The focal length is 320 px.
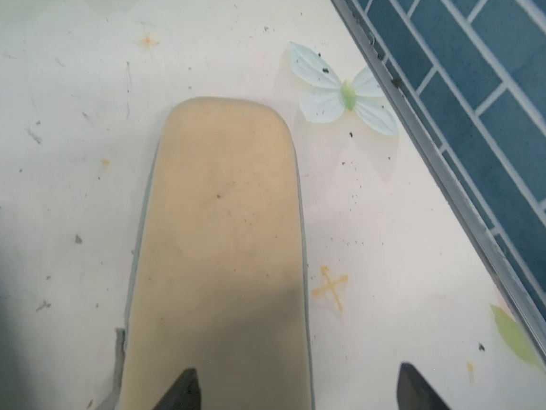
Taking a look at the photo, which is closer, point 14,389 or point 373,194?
point 14,389

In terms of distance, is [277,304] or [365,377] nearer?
[277,304]

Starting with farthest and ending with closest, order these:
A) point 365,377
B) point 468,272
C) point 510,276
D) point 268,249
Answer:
point 510,276
point 468,272
point 365,377
point 268,249

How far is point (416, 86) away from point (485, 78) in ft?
0.257

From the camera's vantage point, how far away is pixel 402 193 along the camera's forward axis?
24.0cm

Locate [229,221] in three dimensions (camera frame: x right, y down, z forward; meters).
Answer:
(-0.020, 0.007, 0.151)

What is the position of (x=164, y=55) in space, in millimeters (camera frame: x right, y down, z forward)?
(-82, -106, 246)

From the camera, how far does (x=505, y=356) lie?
20.1 centimetres

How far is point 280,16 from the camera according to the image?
0.301 metres

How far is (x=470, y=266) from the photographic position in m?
0.226

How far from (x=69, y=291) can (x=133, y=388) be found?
0.072m

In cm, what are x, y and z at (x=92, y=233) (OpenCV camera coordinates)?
(-9.7, 1.4, 17.8)

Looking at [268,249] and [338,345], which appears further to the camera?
[338,345]

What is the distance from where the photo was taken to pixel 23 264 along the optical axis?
0.165 meters

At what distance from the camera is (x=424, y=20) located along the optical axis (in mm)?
318

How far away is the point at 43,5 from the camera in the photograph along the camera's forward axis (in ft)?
0.791

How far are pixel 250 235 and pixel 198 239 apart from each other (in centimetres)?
2.3

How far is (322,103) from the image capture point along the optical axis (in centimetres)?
26.3

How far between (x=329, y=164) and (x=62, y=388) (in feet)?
0.624

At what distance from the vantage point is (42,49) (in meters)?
0.224

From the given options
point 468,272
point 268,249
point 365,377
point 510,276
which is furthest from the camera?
point 510,276

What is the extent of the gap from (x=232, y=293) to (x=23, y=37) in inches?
8.86

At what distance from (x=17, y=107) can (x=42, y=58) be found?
0.041 metres
